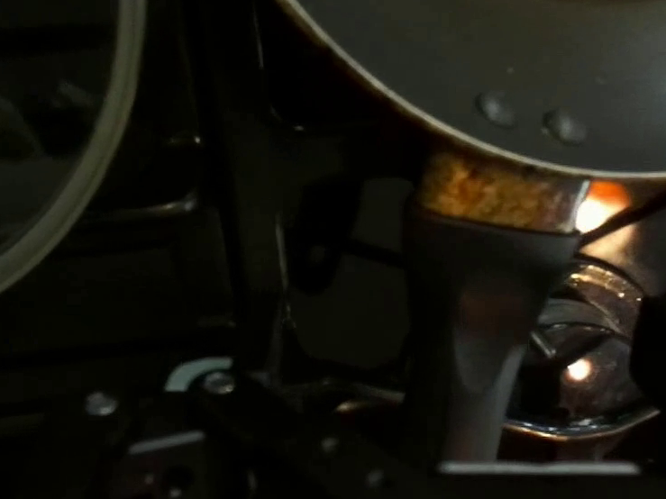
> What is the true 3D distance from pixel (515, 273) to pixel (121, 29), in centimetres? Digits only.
10.2
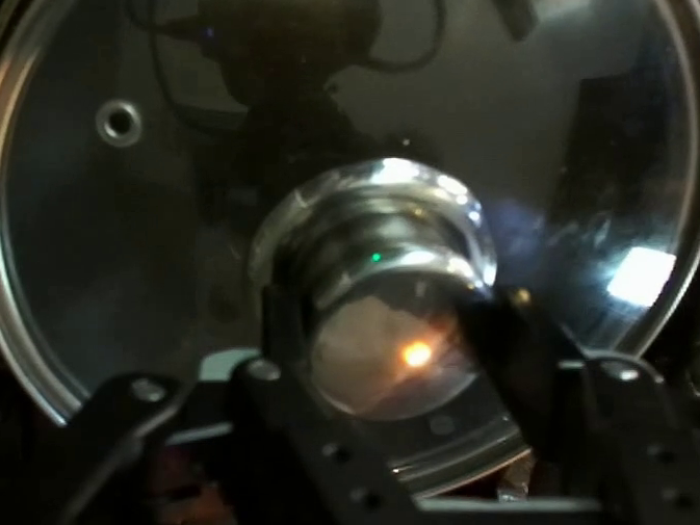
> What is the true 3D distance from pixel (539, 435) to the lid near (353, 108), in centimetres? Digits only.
9.1
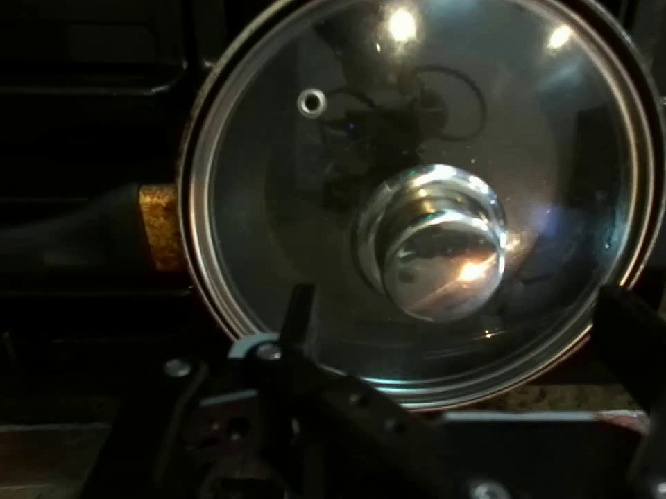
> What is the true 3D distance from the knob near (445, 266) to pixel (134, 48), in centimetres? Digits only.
18.0
